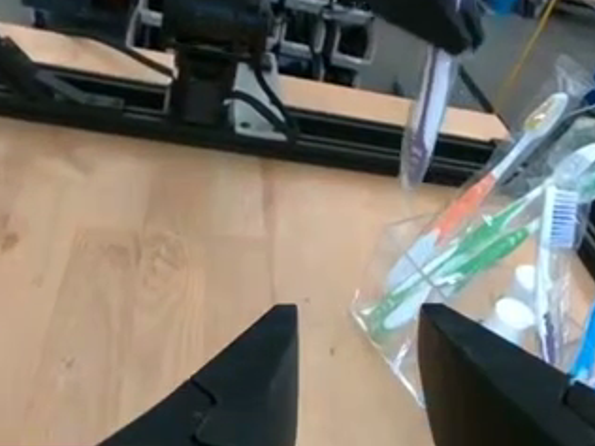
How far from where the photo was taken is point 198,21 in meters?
0.481

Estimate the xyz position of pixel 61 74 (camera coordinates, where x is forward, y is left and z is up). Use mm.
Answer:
(547, 213, 134)

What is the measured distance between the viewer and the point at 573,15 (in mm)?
4471

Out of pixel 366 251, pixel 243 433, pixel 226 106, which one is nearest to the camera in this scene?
pixel 243 433

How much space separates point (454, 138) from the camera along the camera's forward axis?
659mm

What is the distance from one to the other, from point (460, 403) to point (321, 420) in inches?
11.32

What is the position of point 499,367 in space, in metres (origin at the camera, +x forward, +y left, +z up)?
(0.078, -0.026, -0.019)

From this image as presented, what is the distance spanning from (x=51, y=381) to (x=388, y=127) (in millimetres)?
424

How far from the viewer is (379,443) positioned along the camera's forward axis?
35.5 cm

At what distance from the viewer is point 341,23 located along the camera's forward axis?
2146 millimetres

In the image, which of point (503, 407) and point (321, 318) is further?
point (321, 318)

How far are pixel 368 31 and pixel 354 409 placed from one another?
198.8 centimetres

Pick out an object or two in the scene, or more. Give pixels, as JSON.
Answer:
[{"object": "brush", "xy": [426, 98]}]

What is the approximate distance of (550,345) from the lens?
321 millimetres

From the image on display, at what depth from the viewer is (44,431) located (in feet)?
1.019

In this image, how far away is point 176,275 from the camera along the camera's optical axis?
16.55 inches

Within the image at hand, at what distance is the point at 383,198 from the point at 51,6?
2.247 metres

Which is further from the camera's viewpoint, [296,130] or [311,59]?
[311,59]
